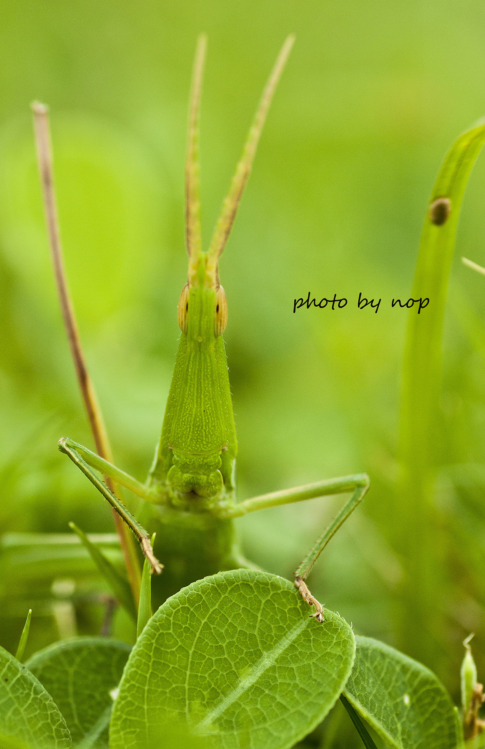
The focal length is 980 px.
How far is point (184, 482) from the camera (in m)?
0.06
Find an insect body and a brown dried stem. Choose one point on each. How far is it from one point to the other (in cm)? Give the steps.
Insect body: pixel (201, 411), depth: about 5.7 cm
Brown dried stem: pixel (73, 330), depth: about 5.6 cm
Offset in the image plane: about 0.9 cm
Depth offset = 5.7 - 5.6 = 0.1 cm
Total distance = sqrt(offset in the image plane^2 + depth offset^2) = sqrt(0.9^2 + 0.1^2) = 0.9 cm
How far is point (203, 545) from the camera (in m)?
0.06
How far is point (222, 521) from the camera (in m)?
0.06
